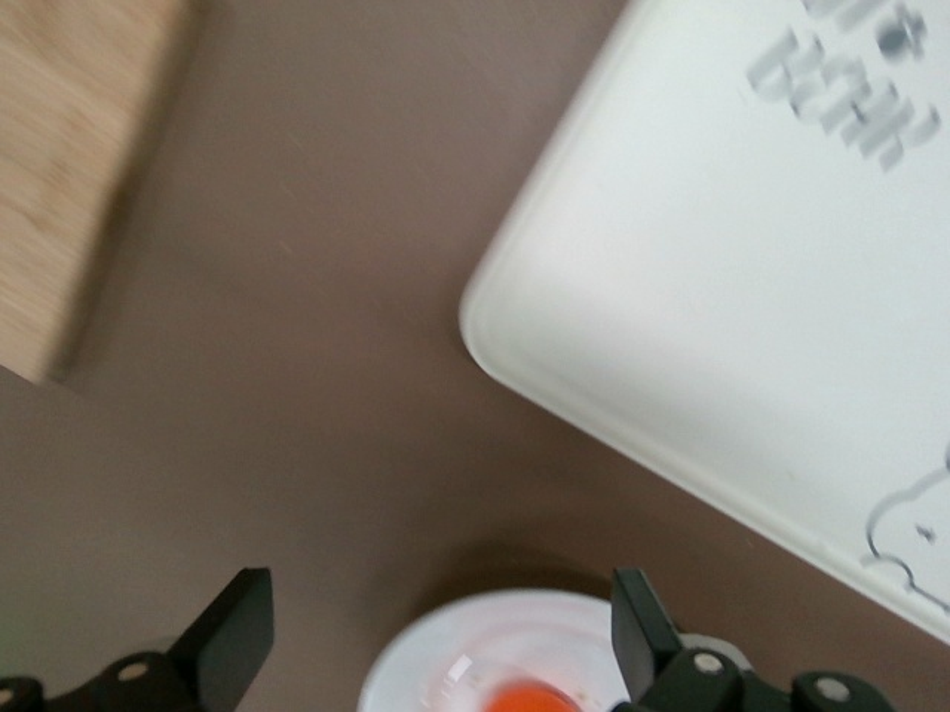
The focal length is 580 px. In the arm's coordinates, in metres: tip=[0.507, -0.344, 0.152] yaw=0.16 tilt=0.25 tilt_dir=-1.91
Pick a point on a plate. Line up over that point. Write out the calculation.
Plate: at (446, 666)
Going straight down, the gripper lands at: (495, 387)
Error right in the picture ≈ -0.032 m
Error up in the picture ≈ -0.181 m
Picture right, in the arm's axes = (cos(yaw), sin(yaw)) = (cos(0.16), sin(0.16)) = (0.987, 0.159)
Picture up, in the arm's axes = (-sin(yaw), cos(yaw)) = (-0.159, 0.987)
Move = error right × picture right + error up × picture up = -0.032 × (0.987, 0.159) + (-0.181) × (-0.159, 0.987) = (-0.003, -0.184) m
New position = tip + move = (0.507, -0.344) + (-0.003, -0.184) = (0.504, -0.528) m
Length of the move = √((-0.003)² + (-0.184)²) = 0.184 m
Lined up before the move (within 0.02 m)? 0.184 ≥ 0.02, so no
